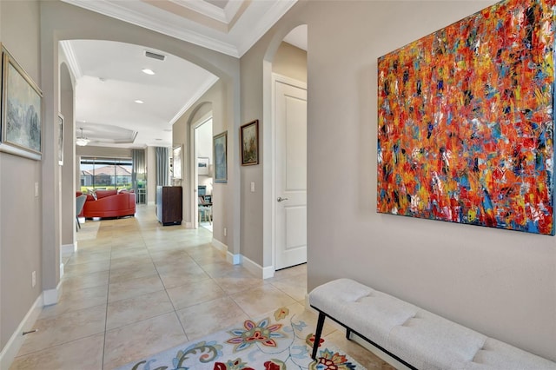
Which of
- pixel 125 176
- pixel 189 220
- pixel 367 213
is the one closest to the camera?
pixel 367 213

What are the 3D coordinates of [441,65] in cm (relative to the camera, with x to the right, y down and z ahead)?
(83, -61, 128)

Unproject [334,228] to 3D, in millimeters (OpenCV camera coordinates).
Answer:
(433, 339, 1944)

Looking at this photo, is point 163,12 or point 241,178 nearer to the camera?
point 163,12

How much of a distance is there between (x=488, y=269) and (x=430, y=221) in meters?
0.32

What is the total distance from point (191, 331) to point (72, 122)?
4.10m

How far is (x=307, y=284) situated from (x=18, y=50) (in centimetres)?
282

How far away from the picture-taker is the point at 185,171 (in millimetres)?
5887

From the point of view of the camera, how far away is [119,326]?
1.96 metres

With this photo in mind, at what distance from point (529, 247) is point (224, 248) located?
3.53 m

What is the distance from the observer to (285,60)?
10.2ft

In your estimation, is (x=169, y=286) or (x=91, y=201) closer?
(x=169, y=286)

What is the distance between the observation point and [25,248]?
1858mm

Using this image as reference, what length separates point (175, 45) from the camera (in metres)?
2.87

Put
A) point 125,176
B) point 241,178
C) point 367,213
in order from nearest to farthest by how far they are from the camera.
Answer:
point 367,213, point 241,178, point 125,176

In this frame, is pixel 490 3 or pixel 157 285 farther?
pixel 157 285

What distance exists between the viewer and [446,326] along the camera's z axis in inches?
46.4

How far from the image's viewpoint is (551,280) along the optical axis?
1.00 meters

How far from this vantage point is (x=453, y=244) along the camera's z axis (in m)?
1.29

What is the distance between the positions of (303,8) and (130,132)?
837 centimetres

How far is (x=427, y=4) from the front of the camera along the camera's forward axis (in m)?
1.36

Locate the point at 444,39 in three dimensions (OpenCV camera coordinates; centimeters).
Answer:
(84, -73, 126)

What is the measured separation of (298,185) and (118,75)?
11.3 feet
